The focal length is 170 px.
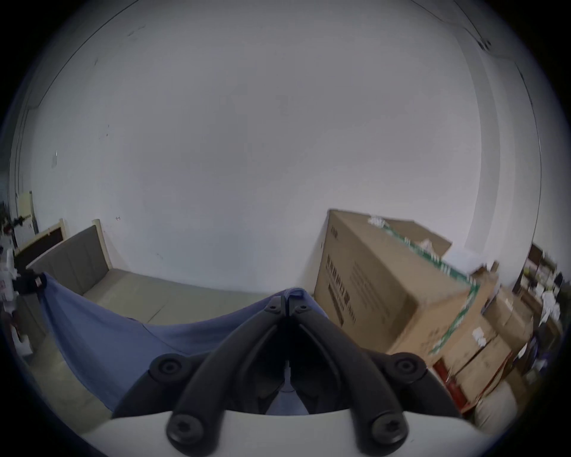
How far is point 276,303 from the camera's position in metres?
0.098

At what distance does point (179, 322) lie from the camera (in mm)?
609

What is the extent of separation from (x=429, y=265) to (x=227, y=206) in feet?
2.624

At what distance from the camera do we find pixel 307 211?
2.569 feet

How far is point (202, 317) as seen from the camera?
0.677 metres

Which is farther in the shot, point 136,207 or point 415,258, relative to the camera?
point 136,207

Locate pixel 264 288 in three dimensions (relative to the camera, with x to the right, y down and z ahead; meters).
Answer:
(-0.118, 0.340, 0.917)

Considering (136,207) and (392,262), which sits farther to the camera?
(136,207)

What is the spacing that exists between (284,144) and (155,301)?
1.028 m

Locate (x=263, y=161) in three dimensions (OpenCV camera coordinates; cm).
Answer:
(-9.3, -29.3, 69.4)

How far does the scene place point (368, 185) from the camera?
2.454 feet

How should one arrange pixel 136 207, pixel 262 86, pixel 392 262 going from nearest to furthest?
pixel 392 262 < pixel 262 86 < pixel 136 207

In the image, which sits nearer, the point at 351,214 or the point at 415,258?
the point at 415,258

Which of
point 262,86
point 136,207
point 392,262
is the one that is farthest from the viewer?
point 136,207

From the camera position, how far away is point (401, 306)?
0.838 feet

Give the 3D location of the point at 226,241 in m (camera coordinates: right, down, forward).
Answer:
(-0.295, 0.065, 0.811)

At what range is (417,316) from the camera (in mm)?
216

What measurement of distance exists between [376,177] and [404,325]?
70.2 centimetres

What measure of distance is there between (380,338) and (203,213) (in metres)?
0.835

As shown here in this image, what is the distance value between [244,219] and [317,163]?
1.395ft

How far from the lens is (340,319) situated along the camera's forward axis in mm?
521

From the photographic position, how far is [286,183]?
2.405ft

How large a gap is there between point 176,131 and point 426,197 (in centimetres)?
140.9
